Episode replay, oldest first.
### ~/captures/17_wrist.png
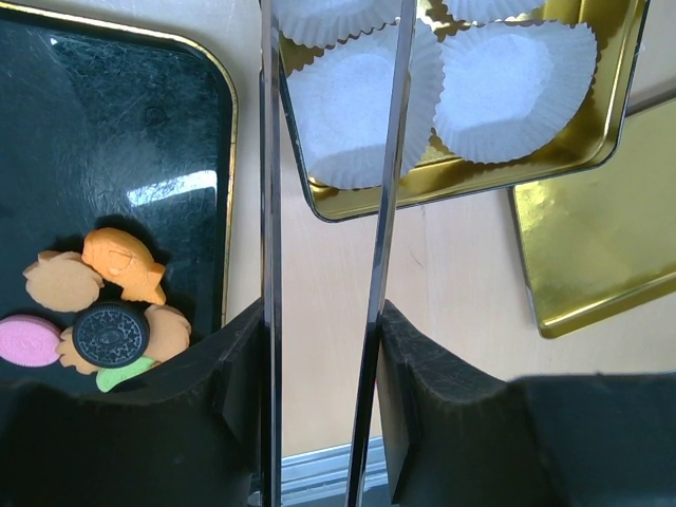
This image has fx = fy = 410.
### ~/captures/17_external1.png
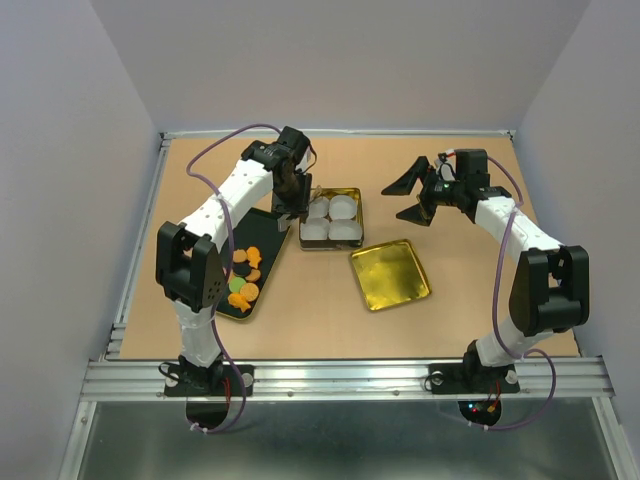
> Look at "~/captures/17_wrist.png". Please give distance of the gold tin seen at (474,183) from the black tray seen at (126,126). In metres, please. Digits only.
0.197
